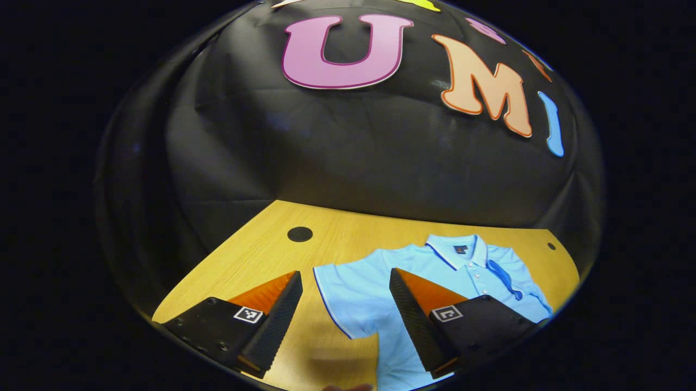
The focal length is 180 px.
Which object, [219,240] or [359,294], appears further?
[219,240]

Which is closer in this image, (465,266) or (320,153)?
(465,266)

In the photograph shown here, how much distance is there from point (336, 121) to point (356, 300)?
0.38 m

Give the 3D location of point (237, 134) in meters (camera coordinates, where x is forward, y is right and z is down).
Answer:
(0.362, -0.289, -0.193)

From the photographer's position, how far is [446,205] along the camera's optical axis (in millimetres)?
398

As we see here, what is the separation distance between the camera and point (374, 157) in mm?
368

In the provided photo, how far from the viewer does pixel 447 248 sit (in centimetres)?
31.2

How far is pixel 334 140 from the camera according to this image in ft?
1.18

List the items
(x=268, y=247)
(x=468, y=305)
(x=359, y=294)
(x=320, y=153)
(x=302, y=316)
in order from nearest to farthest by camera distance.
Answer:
1. (x=468, y=305)
2. (x=302, y=316)
3. (x=359, y=294)
4. (x=268, y=247)
5. (x=320, y=153)

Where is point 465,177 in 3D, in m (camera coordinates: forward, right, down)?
(0.352, 0.288, -0.062)

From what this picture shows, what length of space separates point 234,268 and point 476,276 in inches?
17.38

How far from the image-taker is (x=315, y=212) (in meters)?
0.45

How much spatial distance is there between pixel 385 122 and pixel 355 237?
28.3cm

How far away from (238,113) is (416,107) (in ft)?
1.40

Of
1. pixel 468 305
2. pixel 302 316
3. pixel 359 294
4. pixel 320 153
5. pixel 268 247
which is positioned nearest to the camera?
pixel 468 305

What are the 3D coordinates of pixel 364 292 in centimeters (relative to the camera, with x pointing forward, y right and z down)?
(22.1, 2.4, 15.6)

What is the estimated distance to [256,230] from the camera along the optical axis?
13.76 inches

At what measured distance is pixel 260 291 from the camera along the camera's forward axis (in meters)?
0.10

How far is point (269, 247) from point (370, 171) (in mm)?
283

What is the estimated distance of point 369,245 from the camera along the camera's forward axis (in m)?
0.34

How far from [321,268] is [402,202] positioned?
0.26 m

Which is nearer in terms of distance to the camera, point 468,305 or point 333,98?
point 468,305

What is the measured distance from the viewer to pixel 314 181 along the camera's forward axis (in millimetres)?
420
